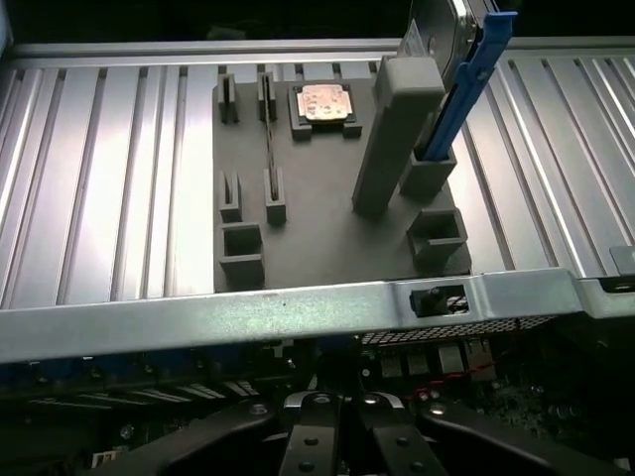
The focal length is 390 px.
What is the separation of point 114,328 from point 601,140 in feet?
1.539

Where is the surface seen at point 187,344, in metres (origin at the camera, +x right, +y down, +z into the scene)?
(-0.040, 0.031, 0.120)

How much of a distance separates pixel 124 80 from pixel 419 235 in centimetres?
34.4

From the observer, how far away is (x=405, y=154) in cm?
27.6

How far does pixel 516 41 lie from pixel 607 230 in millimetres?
256

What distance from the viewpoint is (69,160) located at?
35.9cm

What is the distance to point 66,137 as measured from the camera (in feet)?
1.221

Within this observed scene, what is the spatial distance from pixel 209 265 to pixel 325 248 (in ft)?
0.313

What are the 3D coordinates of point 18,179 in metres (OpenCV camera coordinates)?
(-0.268, -0.057, 0.347)

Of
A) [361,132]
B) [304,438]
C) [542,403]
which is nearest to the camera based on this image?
[304,438]

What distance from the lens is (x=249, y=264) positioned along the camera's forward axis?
291 millimetres

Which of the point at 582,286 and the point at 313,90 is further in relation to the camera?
the point at 313,90

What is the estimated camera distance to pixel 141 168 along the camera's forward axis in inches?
14.07

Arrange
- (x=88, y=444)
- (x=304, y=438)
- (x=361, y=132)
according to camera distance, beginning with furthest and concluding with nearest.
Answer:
1. (x=361, y=132)
2. (x=88, y=444)
3. (x=304, y=438)

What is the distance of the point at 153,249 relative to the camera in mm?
321

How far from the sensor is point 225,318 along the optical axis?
12.4cm

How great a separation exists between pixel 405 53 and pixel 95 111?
305 mm

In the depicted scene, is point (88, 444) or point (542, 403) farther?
point (542, 403)

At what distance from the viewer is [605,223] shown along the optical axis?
35.3 centimetres

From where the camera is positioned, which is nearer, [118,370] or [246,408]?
[246,408]

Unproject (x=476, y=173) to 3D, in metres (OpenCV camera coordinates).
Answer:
(0.153, -0.067, 0.371)

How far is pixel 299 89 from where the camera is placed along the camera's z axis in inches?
14.78

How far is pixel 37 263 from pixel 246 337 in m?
0.277
